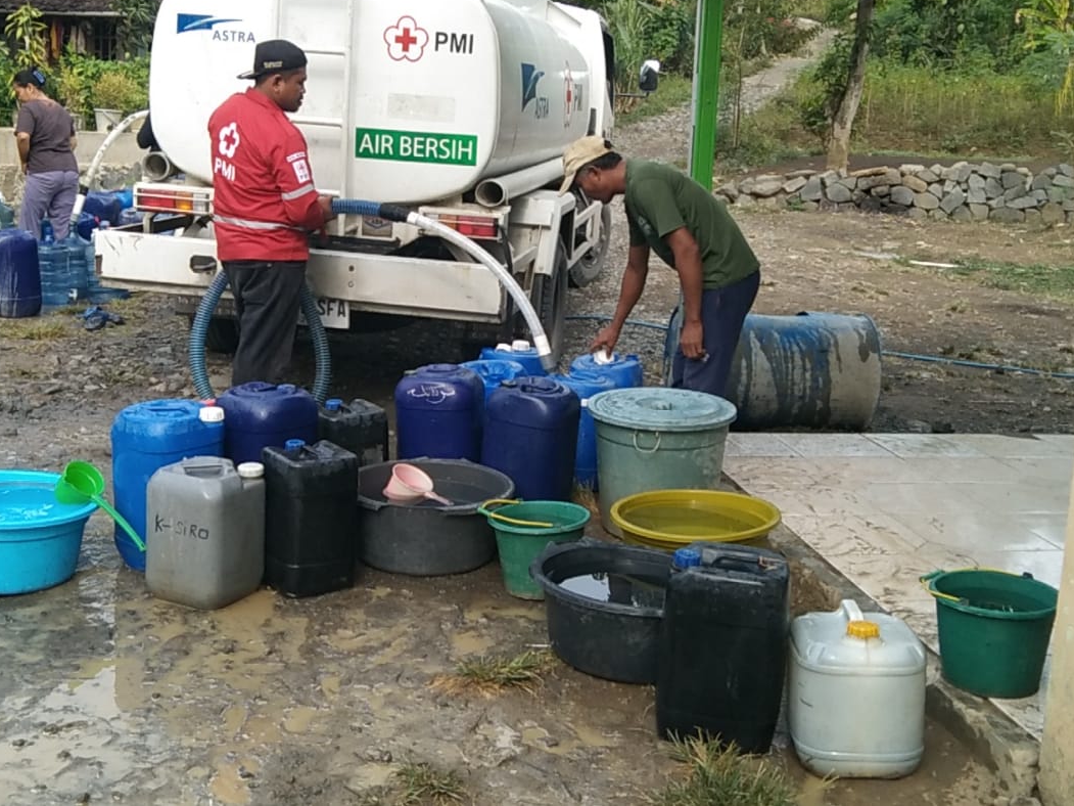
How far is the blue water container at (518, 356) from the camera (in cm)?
663.3
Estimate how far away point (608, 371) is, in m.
6.281
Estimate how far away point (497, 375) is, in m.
6.305
